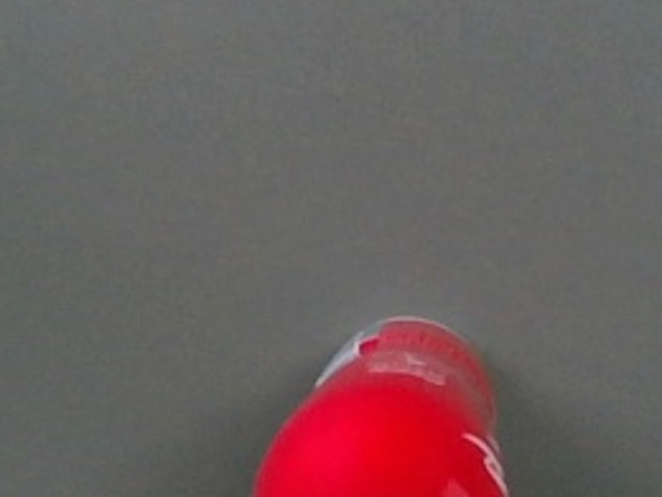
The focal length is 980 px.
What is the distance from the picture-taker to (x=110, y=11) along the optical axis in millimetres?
304

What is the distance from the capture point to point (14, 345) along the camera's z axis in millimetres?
312

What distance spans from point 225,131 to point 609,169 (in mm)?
116

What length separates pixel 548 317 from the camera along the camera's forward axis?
295 mm

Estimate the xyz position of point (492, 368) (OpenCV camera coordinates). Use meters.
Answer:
(0.050, 0.037, 0.298)

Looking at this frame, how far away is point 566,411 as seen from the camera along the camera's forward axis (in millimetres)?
296

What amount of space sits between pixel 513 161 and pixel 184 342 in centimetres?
11.5

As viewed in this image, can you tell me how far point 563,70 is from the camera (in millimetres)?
291

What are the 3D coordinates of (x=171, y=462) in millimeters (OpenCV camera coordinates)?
(-50, 68, 309)

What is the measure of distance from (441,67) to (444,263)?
58 mm

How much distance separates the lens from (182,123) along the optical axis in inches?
11.94

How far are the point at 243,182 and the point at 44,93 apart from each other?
6.7 centimetres

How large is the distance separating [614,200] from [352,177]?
0.258 ft

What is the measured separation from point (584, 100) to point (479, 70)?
0.032 metres

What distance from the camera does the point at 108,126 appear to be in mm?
306

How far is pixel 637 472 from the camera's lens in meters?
0.295

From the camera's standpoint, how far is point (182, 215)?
305mm

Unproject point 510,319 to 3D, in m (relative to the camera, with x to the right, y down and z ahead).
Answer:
(0.055, 0.022, 0.296)
